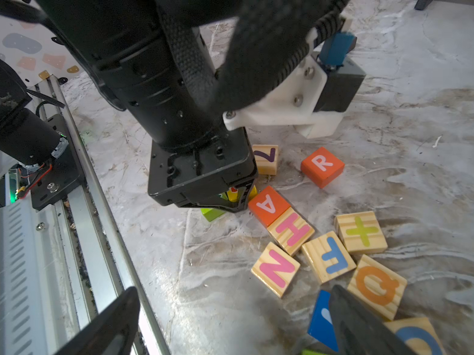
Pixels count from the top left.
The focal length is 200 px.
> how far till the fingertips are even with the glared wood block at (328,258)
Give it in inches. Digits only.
2.2
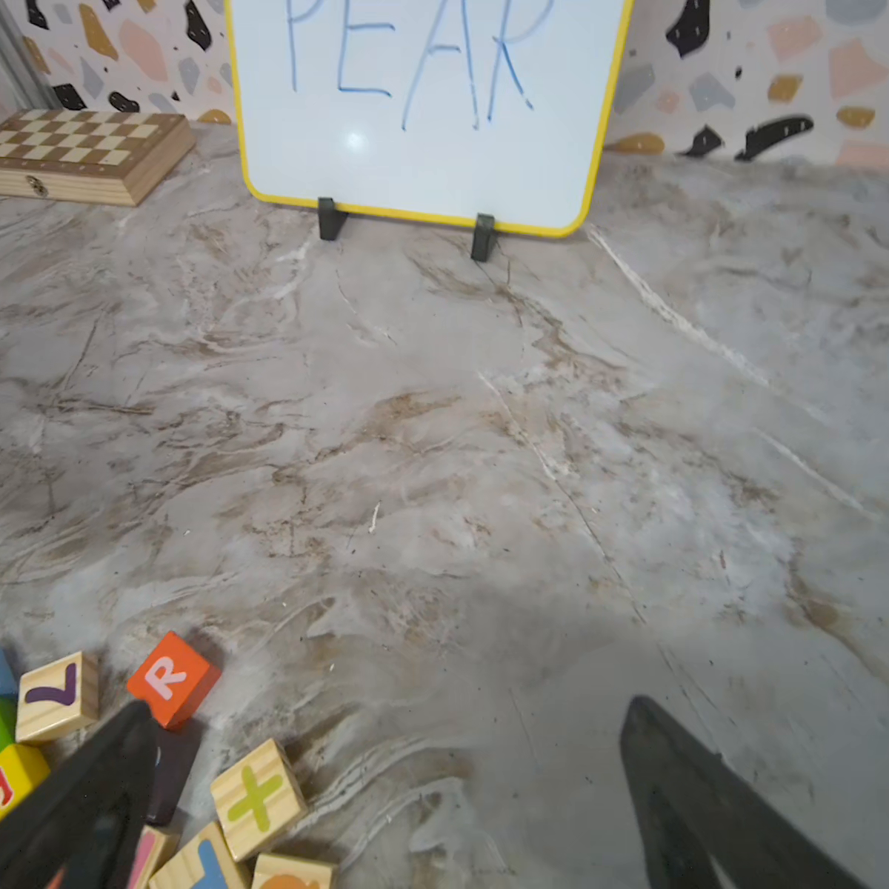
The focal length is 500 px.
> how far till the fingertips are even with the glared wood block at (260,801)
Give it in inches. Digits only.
2.2
